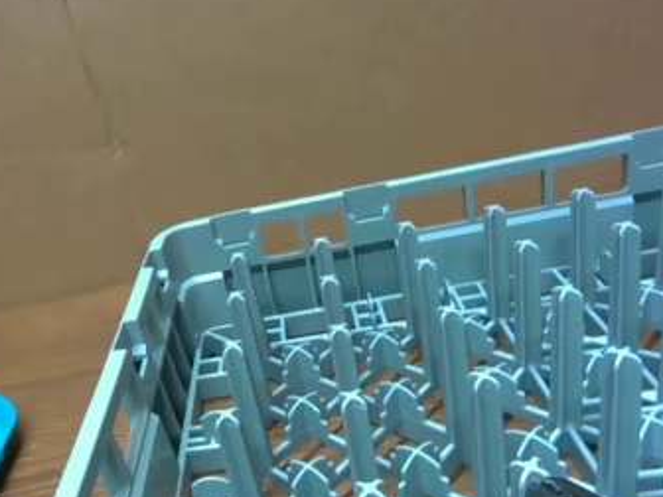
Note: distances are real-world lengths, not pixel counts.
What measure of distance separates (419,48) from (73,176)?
0.329 m

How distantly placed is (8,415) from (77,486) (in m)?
0.233

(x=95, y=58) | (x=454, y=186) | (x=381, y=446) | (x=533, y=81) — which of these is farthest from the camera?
(x=533, y=81)

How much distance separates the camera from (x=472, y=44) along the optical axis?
570 millimetres

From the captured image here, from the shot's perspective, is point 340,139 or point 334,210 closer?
point 334,210

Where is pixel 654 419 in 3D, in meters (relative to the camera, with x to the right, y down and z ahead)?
(0.151, 0.082, 0.331)

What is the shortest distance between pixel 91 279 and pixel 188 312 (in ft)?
0.736

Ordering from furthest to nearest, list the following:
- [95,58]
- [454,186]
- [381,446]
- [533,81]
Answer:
1. [533,81]
2. [95,58]
3. [454,186]
4. [381,446]

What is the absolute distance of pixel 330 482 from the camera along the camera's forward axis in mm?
322

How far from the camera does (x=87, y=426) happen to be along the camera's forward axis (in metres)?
0.252

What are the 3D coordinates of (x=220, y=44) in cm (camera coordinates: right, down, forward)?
(-9.6, -17.4, 54.5)

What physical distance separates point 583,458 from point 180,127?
0.410m

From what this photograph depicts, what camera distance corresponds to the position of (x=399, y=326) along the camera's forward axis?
447mm

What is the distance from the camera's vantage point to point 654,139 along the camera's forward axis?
0.448m

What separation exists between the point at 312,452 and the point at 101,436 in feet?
0.465

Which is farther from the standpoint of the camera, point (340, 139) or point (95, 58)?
point (340, 139)

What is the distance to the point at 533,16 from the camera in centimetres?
56.6

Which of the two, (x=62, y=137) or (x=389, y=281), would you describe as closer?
(x=389, y=281)

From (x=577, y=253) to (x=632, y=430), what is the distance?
174 millimetres

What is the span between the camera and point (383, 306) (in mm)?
468

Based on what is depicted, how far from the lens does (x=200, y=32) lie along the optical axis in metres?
0.539

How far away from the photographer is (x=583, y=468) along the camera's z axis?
1.093 feet

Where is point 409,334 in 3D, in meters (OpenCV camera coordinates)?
(0.049, 0.057, 0.438)
